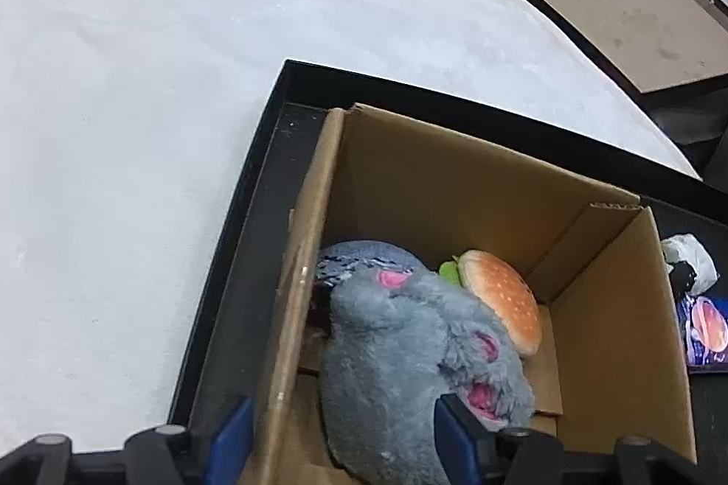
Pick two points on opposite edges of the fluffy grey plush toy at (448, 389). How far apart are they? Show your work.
True size ≈ 8.1 cm
Edges: (322, 373), (532, 400)
Apparent size = √((532 − 322)² + (400 − 373)²) = 212 px
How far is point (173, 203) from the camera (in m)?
0.291
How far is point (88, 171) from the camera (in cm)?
29.4
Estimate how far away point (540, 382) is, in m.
0.255
